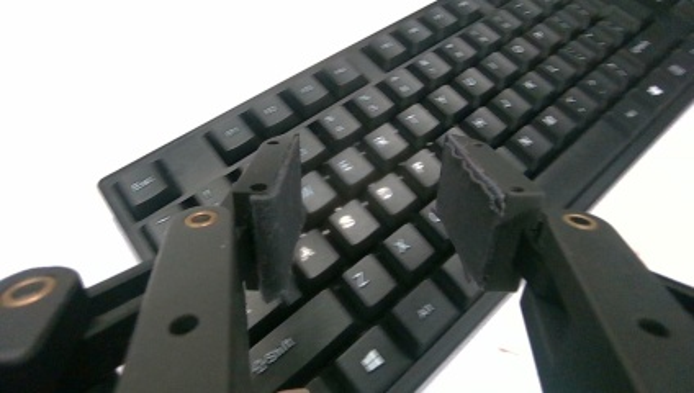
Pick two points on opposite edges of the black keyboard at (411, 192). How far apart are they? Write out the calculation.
Real span ≈ 13.1 cm
Edges: (337, 52), (480, 321)
Span in pixels = √((480 − 337)² + (321 − 52)²) = 305 px
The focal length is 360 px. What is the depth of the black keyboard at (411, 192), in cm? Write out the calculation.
Depth = focal length × real span / span in pixels = 360 × 13.1 / 305 = 15.5 cm
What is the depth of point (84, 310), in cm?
6.0
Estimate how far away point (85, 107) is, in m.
0.167
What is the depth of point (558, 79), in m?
0.170
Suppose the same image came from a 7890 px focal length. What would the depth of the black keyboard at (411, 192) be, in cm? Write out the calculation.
Depth = focal length × real span / span in pixels = 7890 × 13.1 / 305 = 338.9 cm
